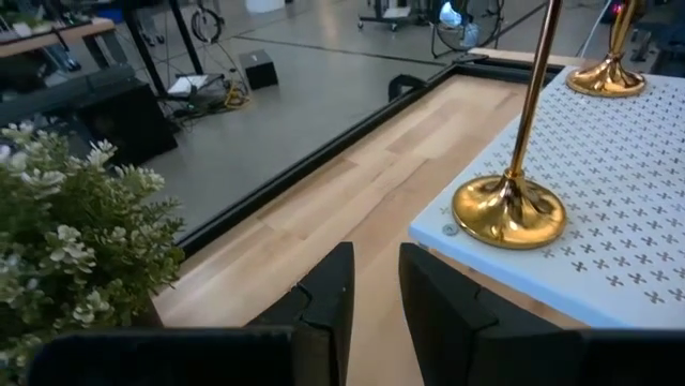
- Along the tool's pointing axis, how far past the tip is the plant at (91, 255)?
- ~9.5 cm
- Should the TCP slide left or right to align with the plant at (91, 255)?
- left
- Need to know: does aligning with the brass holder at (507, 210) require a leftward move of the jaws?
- no
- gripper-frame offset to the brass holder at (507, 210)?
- right 8.7 cm, then down 2.4 cm, then forward 9.6 cm
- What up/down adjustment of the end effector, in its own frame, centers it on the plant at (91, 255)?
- down 5.4 cm
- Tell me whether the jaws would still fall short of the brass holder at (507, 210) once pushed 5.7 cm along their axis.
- yes
